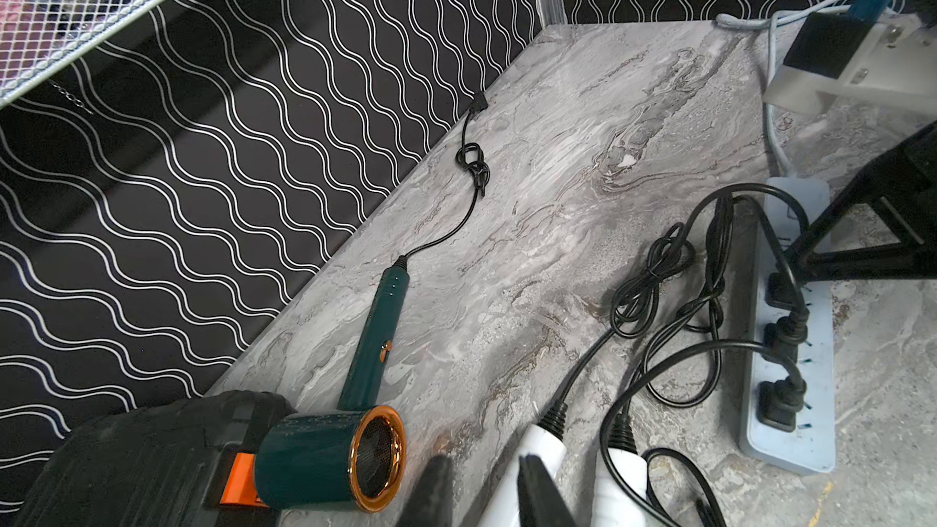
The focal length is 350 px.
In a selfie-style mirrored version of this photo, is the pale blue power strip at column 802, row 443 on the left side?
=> yes
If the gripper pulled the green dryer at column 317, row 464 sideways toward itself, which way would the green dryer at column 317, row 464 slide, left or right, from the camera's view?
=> right
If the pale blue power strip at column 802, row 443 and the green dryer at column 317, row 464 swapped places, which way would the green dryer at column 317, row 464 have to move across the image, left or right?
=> right
